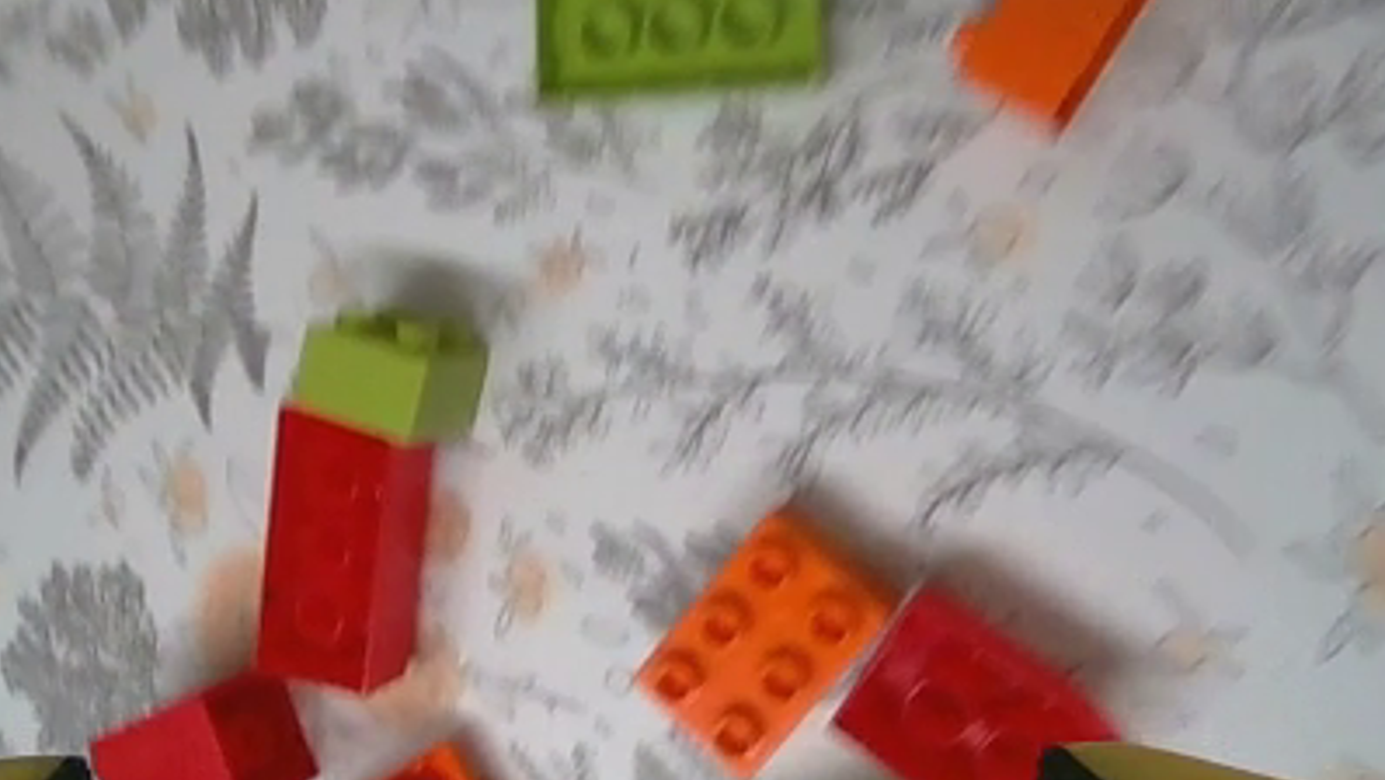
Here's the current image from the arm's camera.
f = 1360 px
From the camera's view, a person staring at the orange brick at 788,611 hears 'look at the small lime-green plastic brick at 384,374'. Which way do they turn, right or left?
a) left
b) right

a) left

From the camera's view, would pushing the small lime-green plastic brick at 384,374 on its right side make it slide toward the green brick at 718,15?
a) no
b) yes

a) no

